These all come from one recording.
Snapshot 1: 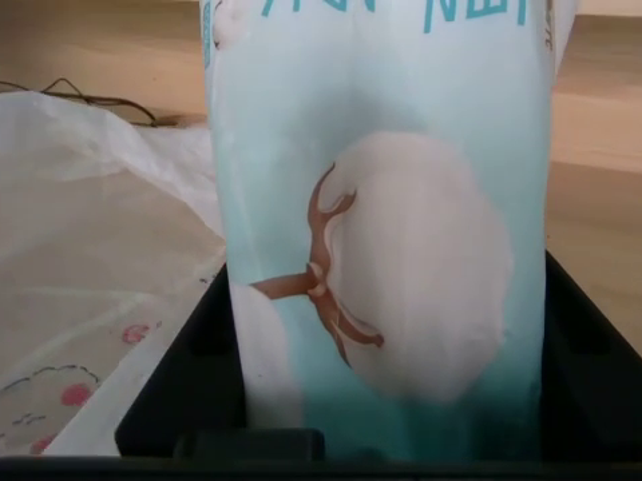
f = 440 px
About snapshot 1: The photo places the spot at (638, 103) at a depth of 42.1 cm.
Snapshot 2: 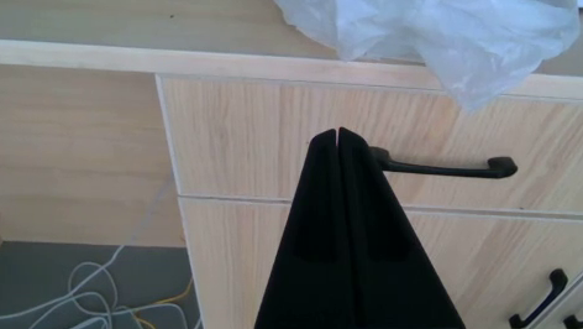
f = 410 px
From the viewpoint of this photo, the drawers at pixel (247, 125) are 30.0 cm away.
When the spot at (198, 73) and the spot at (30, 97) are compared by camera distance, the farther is the spot at (30, 97).
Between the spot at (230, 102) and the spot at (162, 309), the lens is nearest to the spot at (230, 102).
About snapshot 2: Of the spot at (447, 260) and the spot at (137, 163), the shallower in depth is the spot at (447, 260).
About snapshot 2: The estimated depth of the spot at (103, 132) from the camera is 91.6 cm.
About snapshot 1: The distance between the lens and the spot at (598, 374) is 7.2 cm.
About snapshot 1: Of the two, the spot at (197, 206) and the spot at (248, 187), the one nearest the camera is the spot at (248, 187).
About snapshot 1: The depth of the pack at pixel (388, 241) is 7.9 cm.
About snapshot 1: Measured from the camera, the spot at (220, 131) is 8.6 cm away.
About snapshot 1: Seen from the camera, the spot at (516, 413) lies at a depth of 7.9 cm.
